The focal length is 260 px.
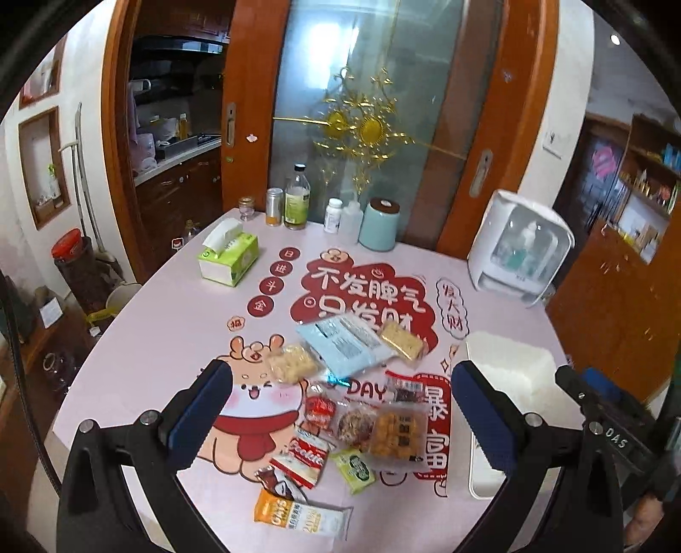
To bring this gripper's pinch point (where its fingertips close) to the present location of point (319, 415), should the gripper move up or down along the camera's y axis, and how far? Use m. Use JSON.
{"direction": "down", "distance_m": 0.152}

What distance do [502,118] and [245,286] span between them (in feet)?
2.73

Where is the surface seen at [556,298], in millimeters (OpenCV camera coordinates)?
(1990, 92, 1773)

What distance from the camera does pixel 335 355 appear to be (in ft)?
1.36

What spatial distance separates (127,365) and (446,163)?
0.94 meters

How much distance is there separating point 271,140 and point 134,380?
2.416 ft

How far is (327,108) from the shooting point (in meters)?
0.63

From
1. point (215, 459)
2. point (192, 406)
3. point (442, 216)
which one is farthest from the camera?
point (442, 216)

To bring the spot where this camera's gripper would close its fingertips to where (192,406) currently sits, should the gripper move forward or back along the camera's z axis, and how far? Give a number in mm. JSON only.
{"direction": "back", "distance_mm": 58}

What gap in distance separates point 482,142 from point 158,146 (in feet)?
5.46

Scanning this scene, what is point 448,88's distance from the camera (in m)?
0.53

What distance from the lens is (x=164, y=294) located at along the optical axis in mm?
503

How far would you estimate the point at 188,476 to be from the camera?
25.7 centimetres

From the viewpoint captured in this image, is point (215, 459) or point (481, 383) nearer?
point (481, 383)

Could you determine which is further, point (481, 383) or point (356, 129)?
point (356, 129)

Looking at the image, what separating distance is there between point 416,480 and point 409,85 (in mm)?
896

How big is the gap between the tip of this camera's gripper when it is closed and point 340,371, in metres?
0.28

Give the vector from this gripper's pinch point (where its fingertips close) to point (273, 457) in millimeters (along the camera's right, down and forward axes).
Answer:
(-89, 196, 163)

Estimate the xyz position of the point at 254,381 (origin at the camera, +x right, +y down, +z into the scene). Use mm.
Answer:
(-141, 157, 403)

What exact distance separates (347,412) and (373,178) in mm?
657

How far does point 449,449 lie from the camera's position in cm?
35.1

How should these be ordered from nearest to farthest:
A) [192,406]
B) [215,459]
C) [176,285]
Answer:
[192,406] < [215,459] < [176,285]

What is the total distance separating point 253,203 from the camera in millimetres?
777

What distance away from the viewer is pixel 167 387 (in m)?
0.35

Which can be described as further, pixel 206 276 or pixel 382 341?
pixel 206 276

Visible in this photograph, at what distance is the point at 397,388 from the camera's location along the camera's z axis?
0.42 metres

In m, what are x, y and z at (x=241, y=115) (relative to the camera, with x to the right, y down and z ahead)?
(-0.311, -0.549, 0.660)
